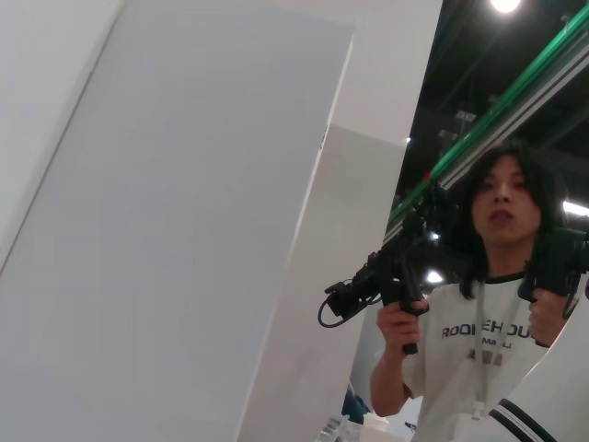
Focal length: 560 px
Operator: Is the distant person at (491,304) at less than 180 cm from the camera? Return a boolean.
Robot: true
Operator: What's the 3D distance the distant person at (491,304) to point (483,41)? Round it. Answer in a sentence.
Robot: Measured in 3D, the distance from the distant person at (491,304) to point (483,41) is 310 cm.
Operator: Point (415,381) — depth? Round it. Answer in a sentence.
Robot: From where the picture was taken, point (415,381) is about 115 cm away.
Operator: Taking 50 cm as the threshold, is point (458,360) beyond it from the camera? Return a boolean.
Robot: true
Operator: What's the range from the camera to point (483,41)? Round it. Answer in a sentence.
Robot: The estimated depth of point (483,41) from the camera is 370 cm.
Operator: Estimate the distance from the camera to point (244,275). Round it. Answer in a sentence.
Robot: The distance from the camera to point (244,275) is 81 cm.
Operator: Which of these is closer to the viewer: point (191,351) or point (511,308)? Answer in a sentence.
Robot: Looking at point (191,351) and point (511,308), the camera sits closer to point (191,351).
